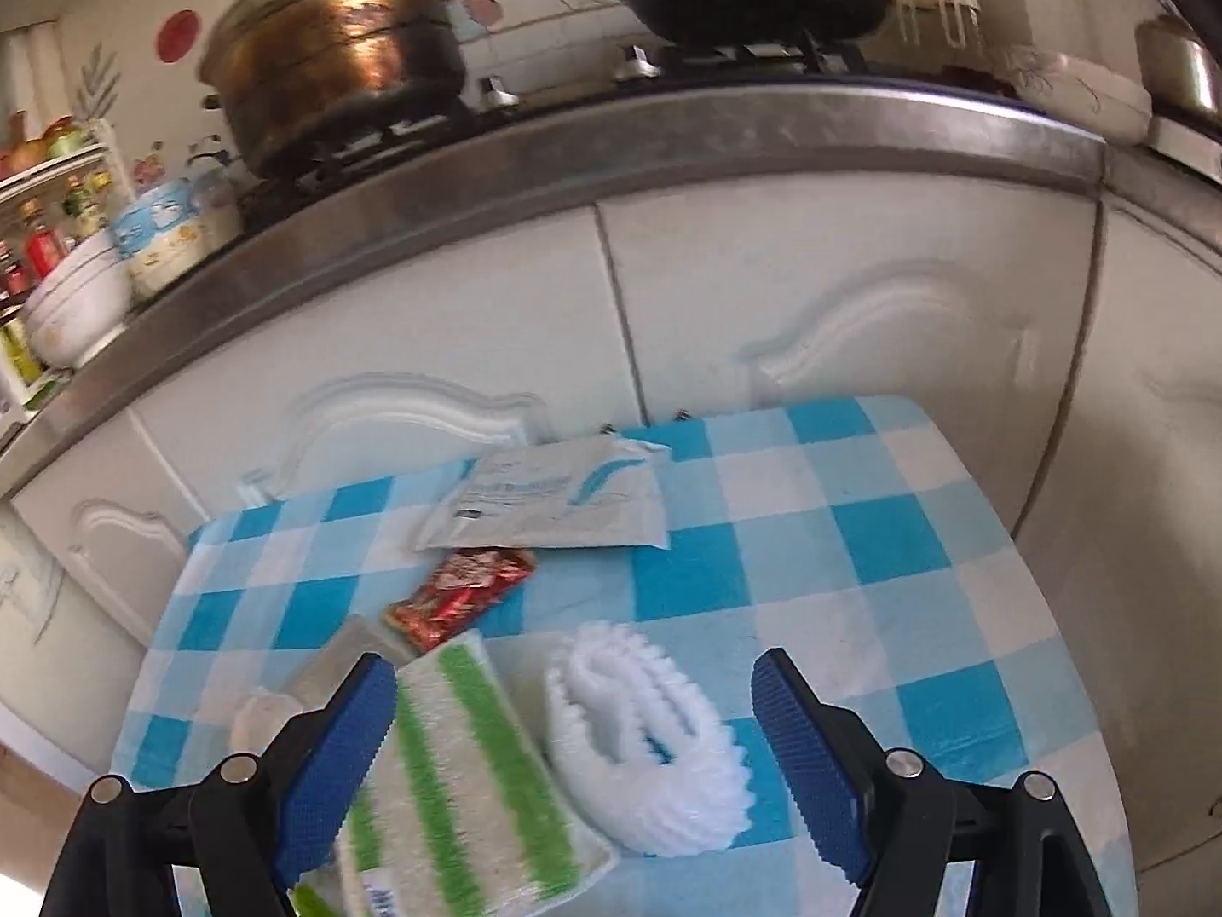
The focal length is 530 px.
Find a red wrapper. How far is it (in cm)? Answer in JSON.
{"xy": [460, 595], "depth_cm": 25.7}
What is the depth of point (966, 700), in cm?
17.1
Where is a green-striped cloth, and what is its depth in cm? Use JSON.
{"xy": [456, 799], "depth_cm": 15.7}
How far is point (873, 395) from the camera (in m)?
0.34
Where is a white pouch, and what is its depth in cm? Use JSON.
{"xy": [550, 505], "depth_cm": 28.6}
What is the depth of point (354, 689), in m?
0.09
